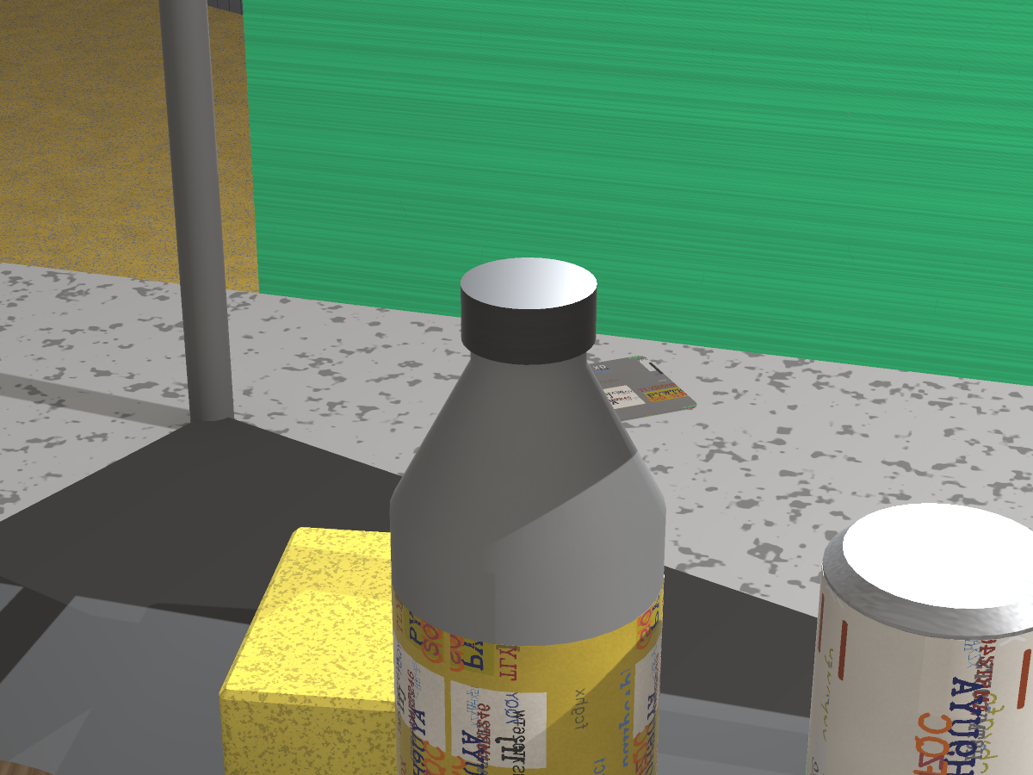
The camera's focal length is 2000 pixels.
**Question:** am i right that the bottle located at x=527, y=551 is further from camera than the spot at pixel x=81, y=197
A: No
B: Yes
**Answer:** A

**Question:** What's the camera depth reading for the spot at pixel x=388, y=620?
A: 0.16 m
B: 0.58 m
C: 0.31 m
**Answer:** B

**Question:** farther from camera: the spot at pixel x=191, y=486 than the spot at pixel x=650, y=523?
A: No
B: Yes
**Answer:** B

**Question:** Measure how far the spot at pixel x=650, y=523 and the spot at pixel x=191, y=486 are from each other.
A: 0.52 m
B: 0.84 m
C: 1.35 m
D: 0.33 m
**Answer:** D

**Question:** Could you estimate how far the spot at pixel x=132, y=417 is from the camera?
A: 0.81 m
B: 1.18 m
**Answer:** A

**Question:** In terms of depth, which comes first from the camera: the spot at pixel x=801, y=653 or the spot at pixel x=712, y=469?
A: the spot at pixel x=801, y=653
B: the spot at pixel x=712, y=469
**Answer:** A

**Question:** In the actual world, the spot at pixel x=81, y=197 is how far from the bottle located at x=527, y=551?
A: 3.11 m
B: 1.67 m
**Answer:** A

